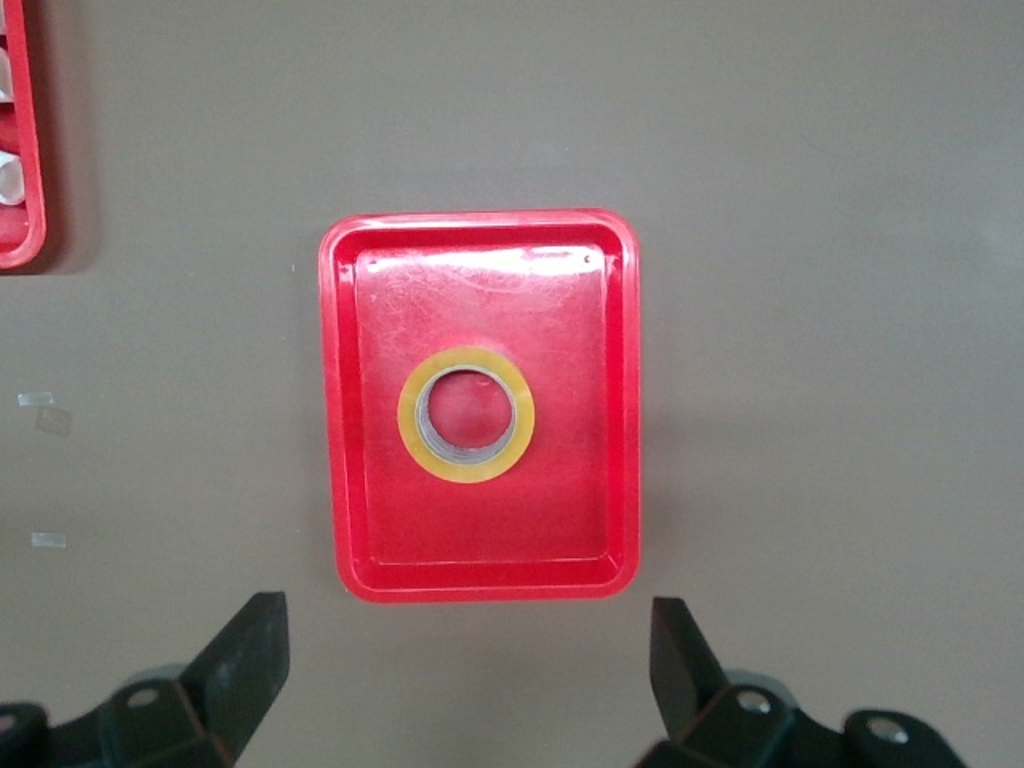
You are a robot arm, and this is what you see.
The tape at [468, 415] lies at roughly 55.0 centimetres from the camera.
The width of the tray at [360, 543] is 26.4 centimetres.
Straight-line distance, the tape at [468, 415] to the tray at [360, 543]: 14.8 centimetres.
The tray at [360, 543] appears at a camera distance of 54.8 centimetres.
